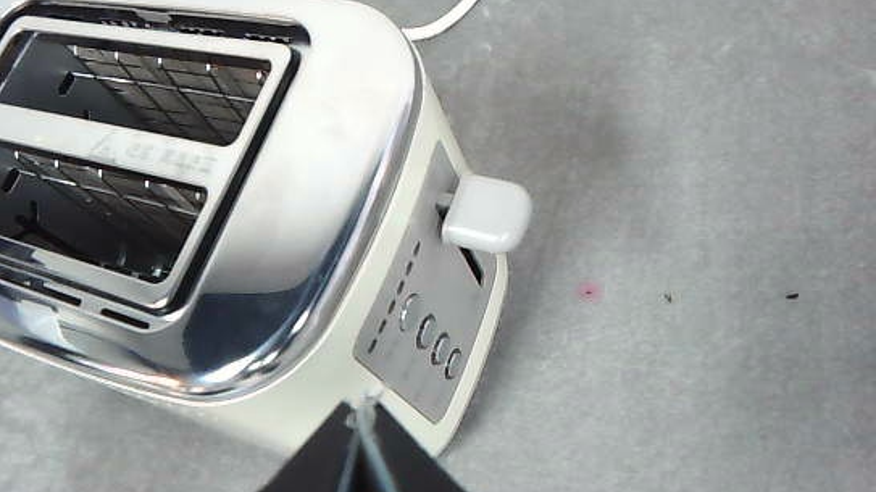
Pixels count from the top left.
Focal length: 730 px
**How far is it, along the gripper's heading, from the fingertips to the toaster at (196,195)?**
Roughly 13.0 cm.

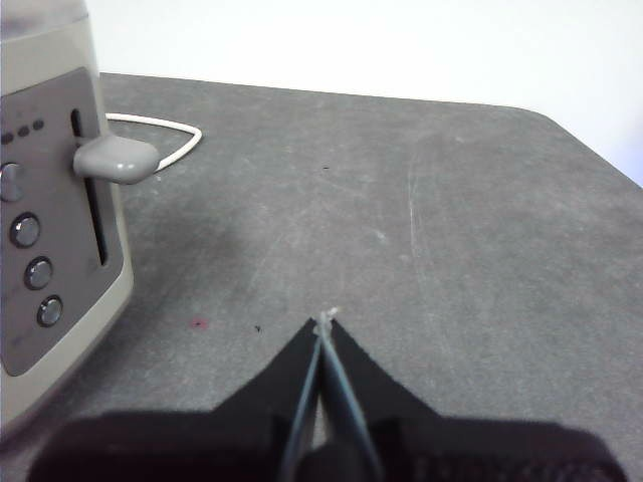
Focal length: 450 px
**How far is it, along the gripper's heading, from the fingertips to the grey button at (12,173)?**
Roughly 4.7 cm.

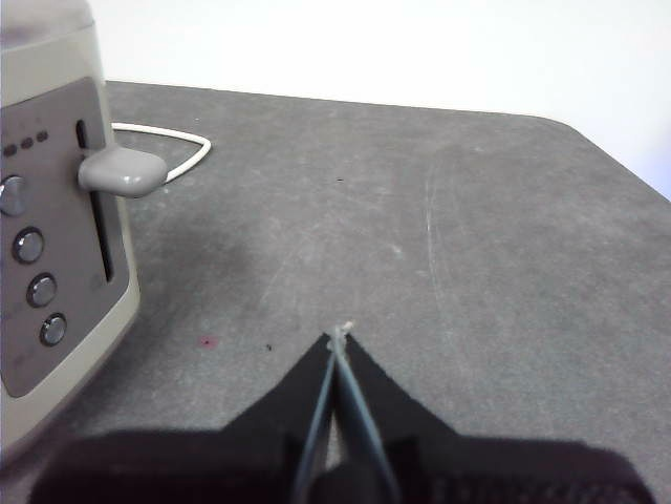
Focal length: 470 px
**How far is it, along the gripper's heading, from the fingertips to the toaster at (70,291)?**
Roughly 6.9 cm.

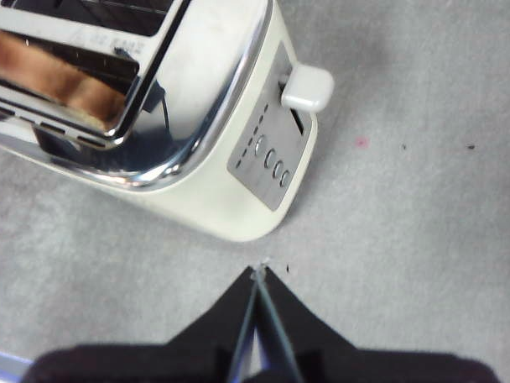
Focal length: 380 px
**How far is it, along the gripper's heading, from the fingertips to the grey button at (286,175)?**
Roughly 16.8 cm.

